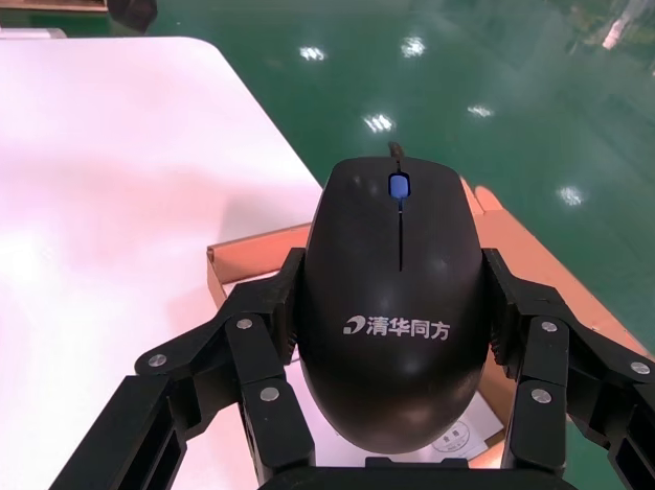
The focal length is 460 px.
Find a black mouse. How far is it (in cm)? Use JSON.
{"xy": [392, 319], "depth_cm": 12.2}
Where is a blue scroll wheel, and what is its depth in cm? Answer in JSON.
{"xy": [398, 184], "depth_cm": 14.4}
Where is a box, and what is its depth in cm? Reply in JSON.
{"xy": [241, 259], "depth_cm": 38.5}
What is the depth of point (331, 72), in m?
2.37
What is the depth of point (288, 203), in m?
0.51
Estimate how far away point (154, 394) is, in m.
0.09
